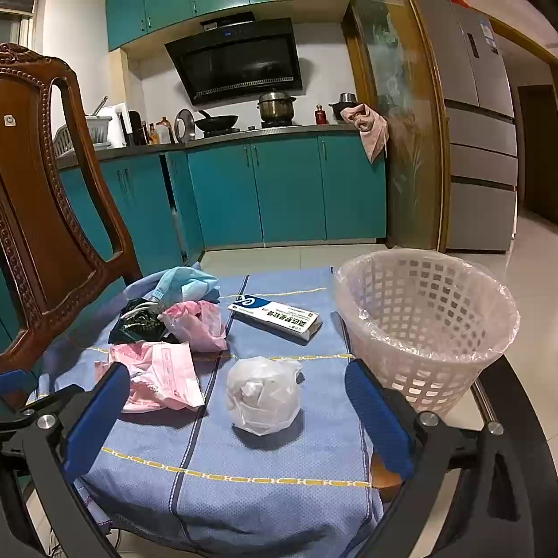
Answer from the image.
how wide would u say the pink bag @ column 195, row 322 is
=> Roughly 6.1 cm
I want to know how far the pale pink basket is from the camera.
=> Roughly 42.1 cm
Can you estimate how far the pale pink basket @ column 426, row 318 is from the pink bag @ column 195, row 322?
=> Roughly 41.8 cm
